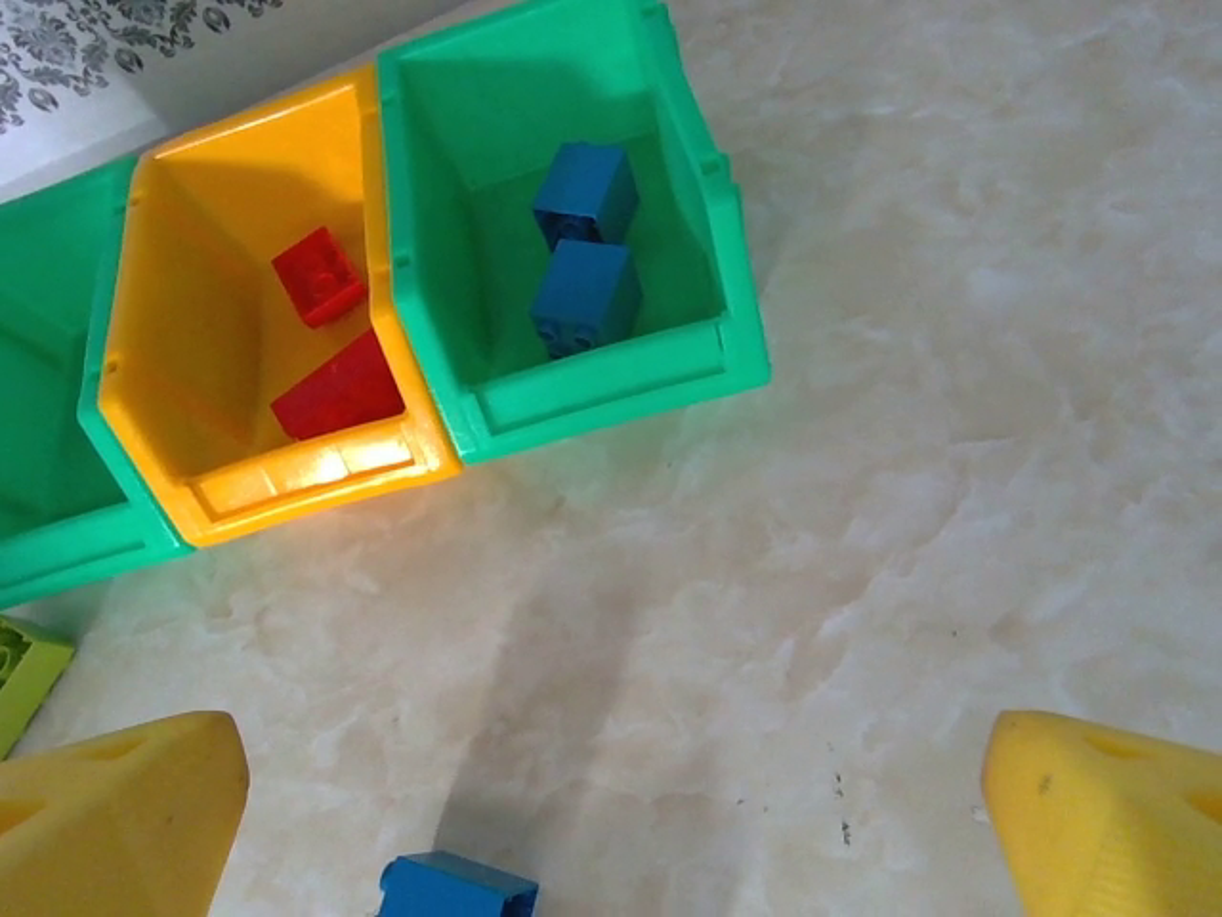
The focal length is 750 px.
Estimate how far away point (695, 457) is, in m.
0.299
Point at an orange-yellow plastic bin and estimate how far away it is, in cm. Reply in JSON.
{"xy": [210, 342], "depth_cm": 33.9}
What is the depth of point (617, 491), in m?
0.301
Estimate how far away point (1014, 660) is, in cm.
24.2
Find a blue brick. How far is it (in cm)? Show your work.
Position in the image: (434, 883)
Edges: (380, 884), (535, 884)
Size in the image = 535 - 380 = 155 px
Real size ≈ 5.0 cm
Distance = focal length × real size / size in the image = 750 × 5.0 / 155 = 24.2 cm
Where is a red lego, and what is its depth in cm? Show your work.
Position in the image: (325, 287)
Edges: (290, 298), (347, 260)
Size in the image = √((347 - 290)² + (298 - 260)²) = 69 px
Real size ≈ 3.2 cm
Distance = focal length × real size / size in the image = 750 × 3.2 / 69 = 34.8 cm
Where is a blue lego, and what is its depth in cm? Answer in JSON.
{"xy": [587, 199], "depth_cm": 31.9}
